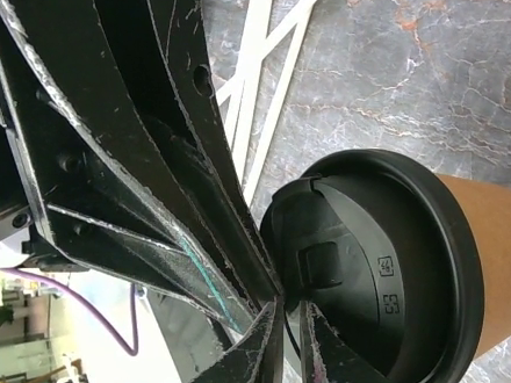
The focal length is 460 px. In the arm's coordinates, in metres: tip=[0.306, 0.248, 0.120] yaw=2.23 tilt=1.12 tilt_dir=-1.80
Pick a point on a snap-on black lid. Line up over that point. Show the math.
Snap-on black lid: at (371, 240)
Going straight down, the gripper lands at: (475, 280)
Offset right in the image: about 0.030 m, after correcting for the viewing angle (in raw pixels, the point is left of the landing spot)
Offset up in the image: about 0.026 m
Image right, in the arm's axes = (cos(yaw), sin(yaw)) = (cos(2.23), sin(2.23)) = (-0.612, 0.790)
Image up, in the arm's axes = (-sin(yaw), cos(yaw)) = (-0.790, -0.612)
Move = offset right * image right + offset up * image up = 0.030 * (-0.612, 0.790) + 0.026 * (-0.790, -0.612) = (-0.039, 0.008) m
Goal = tip + move = (0.306, 0.248) + (-0.039, 0.008) = (0.267, 0.256) m
Length of the move = sqrt((-0.039)^2 + 0.008^2) = 0.040 m
Lined up to begin with (within 0.02 m)? 0.040 >= 0.02, so no
